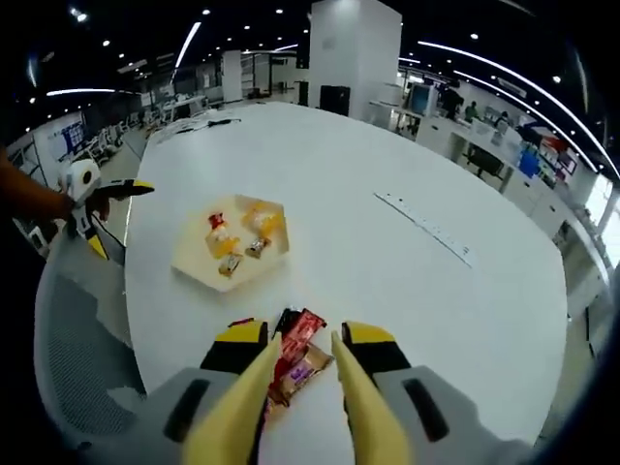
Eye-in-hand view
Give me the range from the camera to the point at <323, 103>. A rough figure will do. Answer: Its depth is about 241 centimetres.
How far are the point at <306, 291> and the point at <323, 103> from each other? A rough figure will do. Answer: My estimate is 287 centimetres.
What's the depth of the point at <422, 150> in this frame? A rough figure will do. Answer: The depth is 77 centimetres.
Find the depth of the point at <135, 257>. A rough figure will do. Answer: It's about 31 centimetres away.
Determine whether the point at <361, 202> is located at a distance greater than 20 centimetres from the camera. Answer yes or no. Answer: Yes.
